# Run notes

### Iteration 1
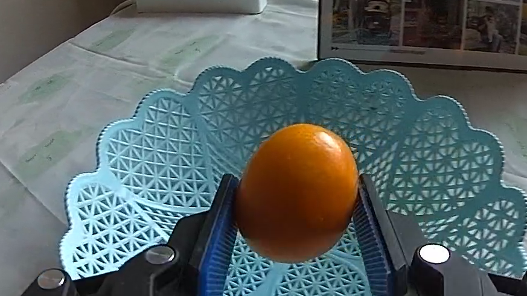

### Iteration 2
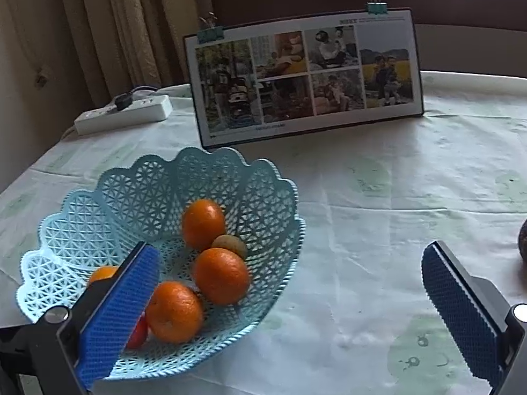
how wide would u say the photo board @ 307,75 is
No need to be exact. I'd put it at 139 millimetres.
